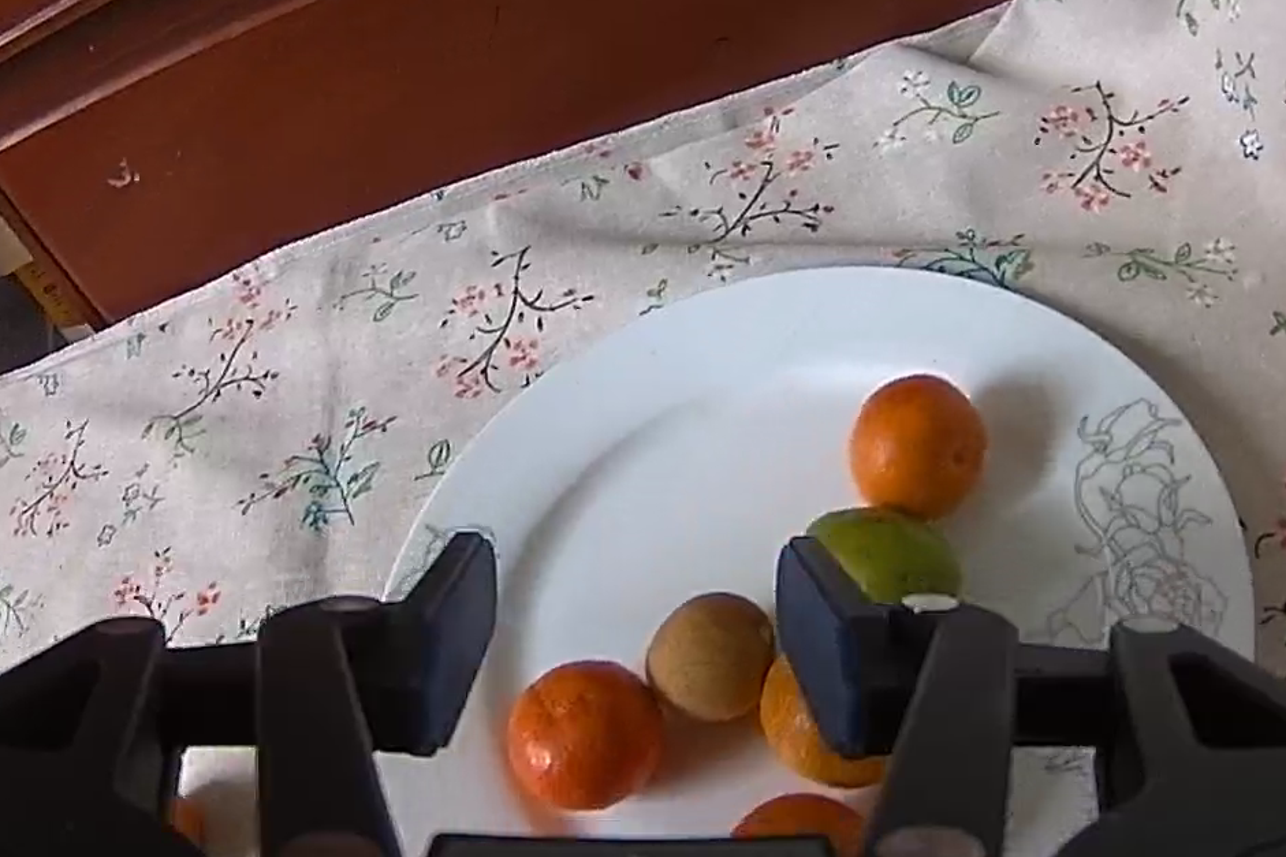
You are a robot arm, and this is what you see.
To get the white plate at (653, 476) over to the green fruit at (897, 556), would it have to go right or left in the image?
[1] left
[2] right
2
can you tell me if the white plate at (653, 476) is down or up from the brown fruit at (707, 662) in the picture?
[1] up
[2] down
1
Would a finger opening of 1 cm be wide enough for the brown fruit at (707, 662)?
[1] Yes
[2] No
2
